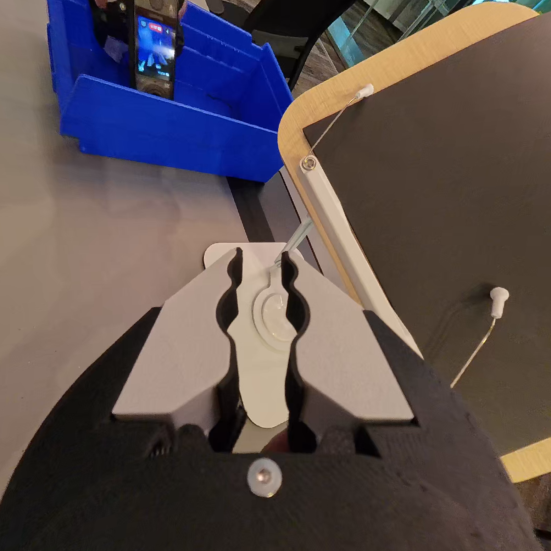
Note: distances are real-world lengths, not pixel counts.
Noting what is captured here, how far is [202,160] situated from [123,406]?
37.5cm

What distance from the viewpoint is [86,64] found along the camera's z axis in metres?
0.374

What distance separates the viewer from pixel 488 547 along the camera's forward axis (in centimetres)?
4.3

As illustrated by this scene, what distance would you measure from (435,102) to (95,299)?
345mm

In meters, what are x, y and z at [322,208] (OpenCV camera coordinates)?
(0.035, -0.051, 0.223)

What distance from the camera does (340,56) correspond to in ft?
11.039

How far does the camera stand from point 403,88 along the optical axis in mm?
250

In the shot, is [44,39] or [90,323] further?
[44,39]

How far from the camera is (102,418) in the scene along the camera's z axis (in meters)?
0.060

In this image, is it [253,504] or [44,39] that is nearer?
[253,504]

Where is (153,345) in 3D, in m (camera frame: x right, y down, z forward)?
(-0.034, 0.020, 0.078)

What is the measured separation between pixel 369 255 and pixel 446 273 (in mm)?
57

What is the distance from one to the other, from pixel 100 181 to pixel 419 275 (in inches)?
13.35

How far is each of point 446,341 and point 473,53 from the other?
236mm

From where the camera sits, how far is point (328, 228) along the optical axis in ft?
0.746

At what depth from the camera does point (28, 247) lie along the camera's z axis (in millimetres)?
250

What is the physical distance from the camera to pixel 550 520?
1835 mm

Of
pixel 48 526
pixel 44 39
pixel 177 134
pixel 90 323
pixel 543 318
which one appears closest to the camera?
pixel 48 526

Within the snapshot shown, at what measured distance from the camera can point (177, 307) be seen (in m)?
0.092

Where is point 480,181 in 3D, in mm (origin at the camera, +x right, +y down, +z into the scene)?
(157, -73, 230)

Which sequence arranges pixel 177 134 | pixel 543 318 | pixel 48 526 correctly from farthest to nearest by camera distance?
pixel 177 134 > pixel 543 318 > pixel 48 526

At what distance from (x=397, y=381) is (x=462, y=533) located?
3.1 cm
